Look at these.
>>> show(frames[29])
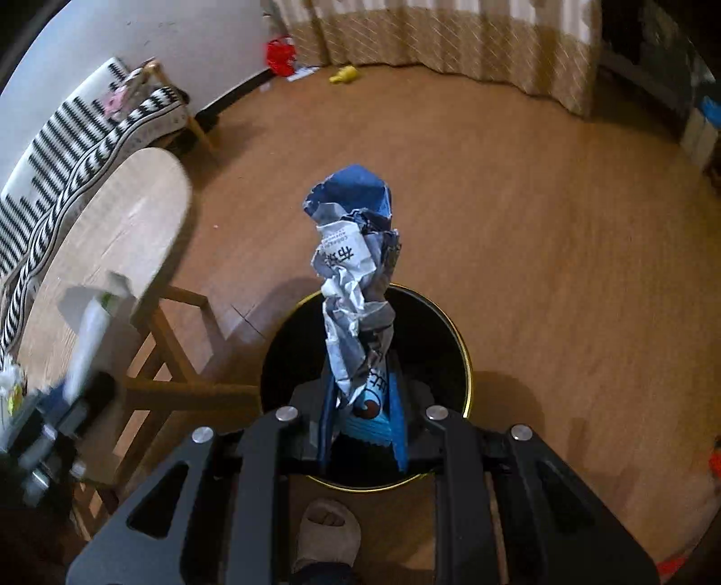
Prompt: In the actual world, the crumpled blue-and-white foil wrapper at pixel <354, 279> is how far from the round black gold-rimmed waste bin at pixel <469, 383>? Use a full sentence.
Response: The Euclidean distance from the crumpled blue-and-white foil wrapper at pixel <354, 279> to the round black gold-rimmed waste bin at pixel <469, 383> measures 20.3 cm.

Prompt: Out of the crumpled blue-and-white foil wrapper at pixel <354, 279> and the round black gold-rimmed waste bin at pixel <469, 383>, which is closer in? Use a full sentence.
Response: Looking at the crumpled blue-and-white foil wrapper at pixel <354, 279> and the round black gold-rimmed waste bin at pixel <469, 383>, what sits nearer the lens is the crumpled blue-and-white foil wrapper.

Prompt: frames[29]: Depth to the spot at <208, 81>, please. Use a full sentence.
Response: The camera sees the spot at <208, 81> at a depth of 127.0 cm.

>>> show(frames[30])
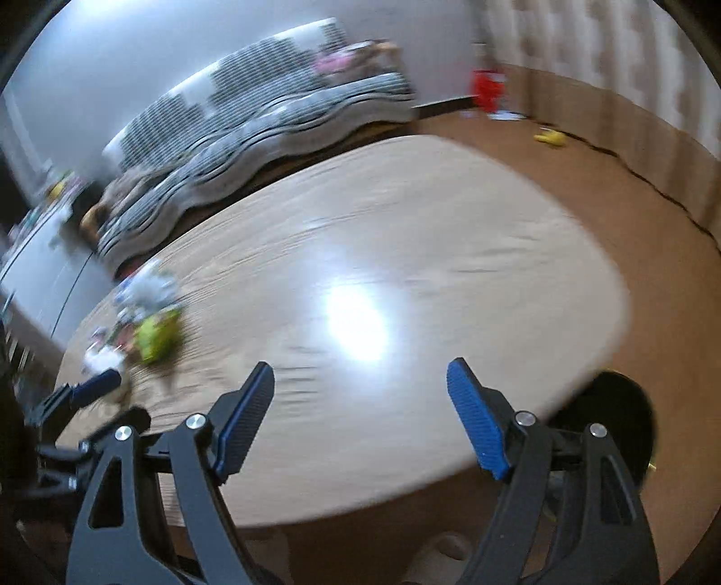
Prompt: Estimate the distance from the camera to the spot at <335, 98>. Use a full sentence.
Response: The estimated depth of the spot at <335, 98> from the camera is 88.1 cm.

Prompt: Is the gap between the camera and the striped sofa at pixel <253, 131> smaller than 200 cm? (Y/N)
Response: Y.

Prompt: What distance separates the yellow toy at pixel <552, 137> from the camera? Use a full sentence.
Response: In this image, the depth of the yellow toy at pixel <552, 137> is roughly 110.1 cm.

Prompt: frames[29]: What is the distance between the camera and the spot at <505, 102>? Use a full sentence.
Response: The camera sees the spot at <505, 102> at a depth of 87.9 cm.

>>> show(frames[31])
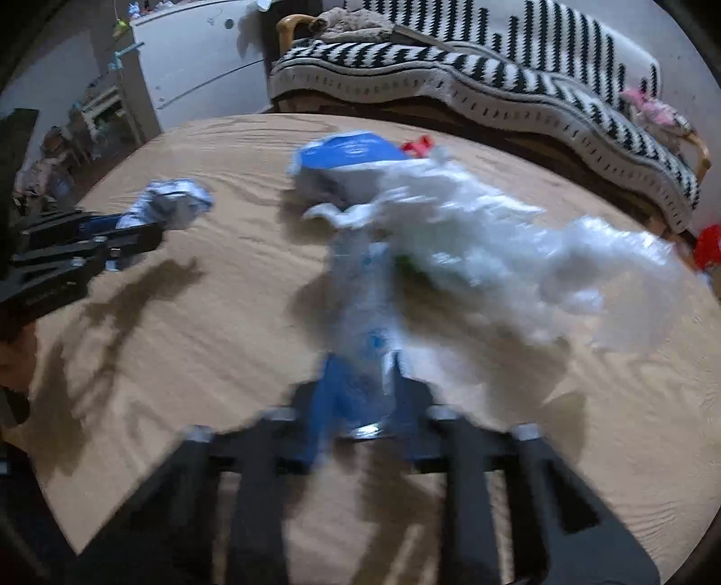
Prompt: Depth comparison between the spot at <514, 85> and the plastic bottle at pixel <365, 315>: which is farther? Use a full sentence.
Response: Seen from the camera, of the spot at <514, 85> and the plastic bottle at pixel <365, 315> the further one is the spot at <514, 85>.

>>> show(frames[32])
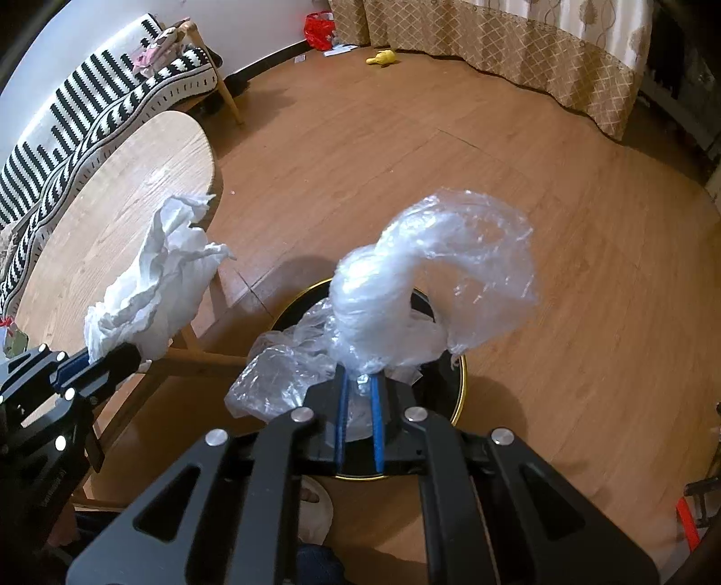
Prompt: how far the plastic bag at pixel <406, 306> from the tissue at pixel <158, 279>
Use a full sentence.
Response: From the plastic bag at pixel <406, 306> to the tissue at pixel <158, 279> it is 11.2 cm.

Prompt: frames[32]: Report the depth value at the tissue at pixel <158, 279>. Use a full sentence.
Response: The distance between the camera and the tissue at pixel <158, 279> comes out to 10.4 cm.

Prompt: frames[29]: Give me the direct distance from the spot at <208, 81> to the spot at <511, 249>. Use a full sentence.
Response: The real-world distance between the spot at <208, 81> and the spot at <511, 249> is approximately 212.6 cm.

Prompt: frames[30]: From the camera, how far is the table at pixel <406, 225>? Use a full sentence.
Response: The z-distance from the camera to the table at pixel <406, 225> is 30.8 cm.

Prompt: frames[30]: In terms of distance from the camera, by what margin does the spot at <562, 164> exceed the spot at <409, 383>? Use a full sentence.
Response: Measured from the camera, the spot at <562, 164> sits behind the spot at <409, 383> by 81.1 cm.

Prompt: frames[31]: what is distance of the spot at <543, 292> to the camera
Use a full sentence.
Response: The camera is separated from the spot at <543, 292> by 9.5 cm.

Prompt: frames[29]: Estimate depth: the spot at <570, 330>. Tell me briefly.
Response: The scene depth at the spot at <570, 330> is 47.0 cm.

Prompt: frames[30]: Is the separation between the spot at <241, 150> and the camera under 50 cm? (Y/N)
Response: N.

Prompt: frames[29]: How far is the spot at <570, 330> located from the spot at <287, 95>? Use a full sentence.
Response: Taking depth into account, the spot at <570, 330> and the spot at <287, 95> are 177.9 cm apart.

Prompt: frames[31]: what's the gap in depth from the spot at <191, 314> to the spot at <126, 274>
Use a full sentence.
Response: The front-to-back separation from the spot at <191, 314> back to the spot at <126, 274> is 2.2 cm.

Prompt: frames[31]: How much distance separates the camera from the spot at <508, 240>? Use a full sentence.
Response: From the lens, the spot at <508, 240> is about 9.7 cm away.

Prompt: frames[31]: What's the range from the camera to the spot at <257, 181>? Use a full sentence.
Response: From the lens, the spot at <257, 181> is about 21.8 cm away.

